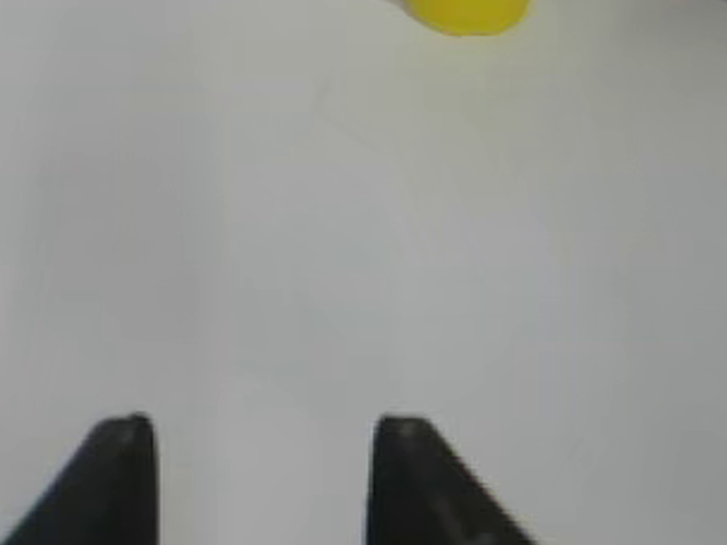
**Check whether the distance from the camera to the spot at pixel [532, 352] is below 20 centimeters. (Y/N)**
N

